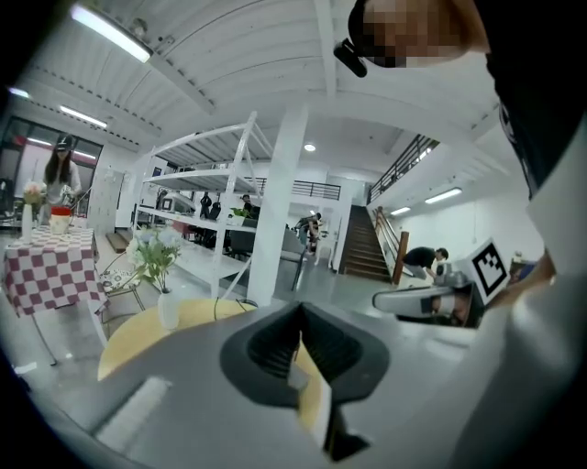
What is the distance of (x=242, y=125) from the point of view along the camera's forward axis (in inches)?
35.98

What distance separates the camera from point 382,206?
475.3 cm

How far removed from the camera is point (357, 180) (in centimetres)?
666.6

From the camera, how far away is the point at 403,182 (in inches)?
120.73

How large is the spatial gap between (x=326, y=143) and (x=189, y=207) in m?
6.42

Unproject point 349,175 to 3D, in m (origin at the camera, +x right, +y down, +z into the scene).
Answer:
(2.770, -3.123, 6.741)

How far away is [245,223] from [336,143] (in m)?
6.33

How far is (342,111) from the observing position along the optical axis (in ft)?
4.28

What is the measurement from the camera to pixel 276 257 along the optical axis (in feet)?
4.78

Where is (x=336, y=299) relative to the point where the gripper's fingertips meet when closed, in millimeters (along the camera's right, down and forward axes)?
(509, 829, 1604)

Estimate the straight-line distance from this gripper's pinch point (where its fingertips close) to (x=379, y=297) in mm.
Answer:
115

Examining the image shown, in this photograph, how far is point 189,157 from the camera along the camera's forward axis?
151.9cm

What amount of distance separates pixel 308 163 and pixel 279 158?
6346 mm

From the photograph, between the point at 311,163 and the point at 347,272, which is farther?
the point at 311,163

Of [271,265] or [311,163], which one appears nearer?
[271,265]

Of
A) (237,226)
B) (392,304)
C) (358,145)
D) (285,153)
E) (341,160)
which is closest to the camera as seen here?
(392,304)

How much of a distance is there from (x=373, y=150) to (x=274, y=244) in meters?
7.34

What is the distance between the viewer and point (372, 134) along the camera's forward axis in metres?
4.61

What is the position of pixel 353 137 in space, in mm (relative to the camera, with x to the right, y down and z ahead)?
(2475, -4274, 5143)

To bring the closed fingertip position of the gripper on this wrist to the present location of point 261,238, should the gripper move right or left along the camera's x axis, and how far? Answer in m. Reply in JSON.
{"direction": "left", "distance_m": 0.360}

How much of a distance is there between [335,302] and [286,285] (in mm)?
718

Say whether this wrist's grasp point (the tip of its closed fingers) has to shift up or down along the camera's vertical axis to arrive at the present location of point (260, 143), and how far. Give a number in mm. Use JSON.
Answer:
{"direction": "up", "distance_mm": 937}

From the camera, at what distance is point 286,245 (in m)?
1.69

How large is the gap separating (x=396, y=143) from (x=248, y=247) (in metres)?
7.18

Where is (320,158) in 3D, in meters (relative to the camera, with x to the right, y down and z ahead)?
(1.212, -4.022, 6.684)

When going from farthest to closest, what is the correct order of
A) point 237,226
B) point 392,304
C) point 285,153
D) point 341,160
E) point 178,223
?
point 341,160
point 178,223
point 285,153
point 237,226
point 392,304
